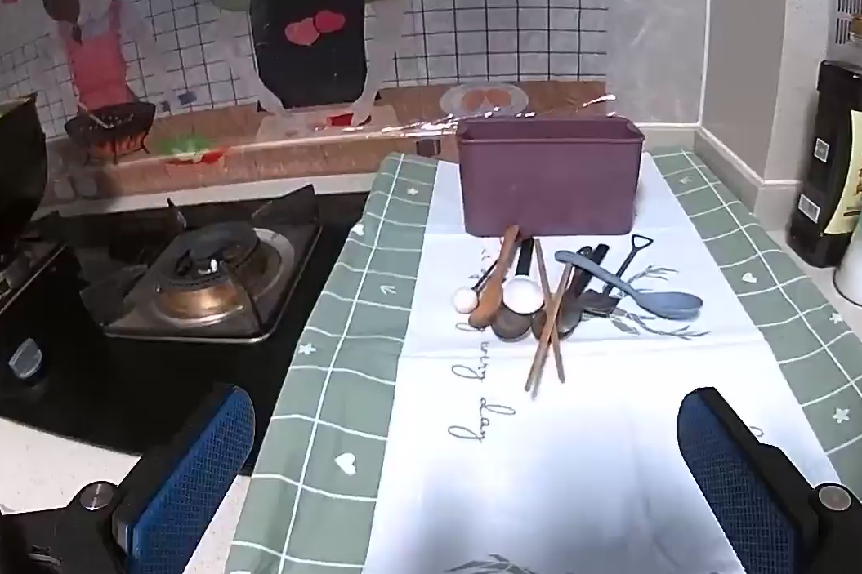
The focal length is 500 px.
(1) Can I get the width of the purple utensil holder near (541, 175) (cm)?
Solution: 18.1
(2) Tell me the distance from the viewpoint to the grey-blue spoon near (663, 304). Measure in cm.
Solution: 41.1
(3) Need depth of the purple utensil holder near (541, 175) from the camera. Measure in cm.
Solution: 49.4
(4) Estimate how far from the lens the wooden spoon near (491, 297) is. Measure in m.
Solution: 0.429
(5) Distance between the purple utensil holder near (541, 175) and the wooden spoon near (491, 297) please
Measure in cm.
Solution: 14.1
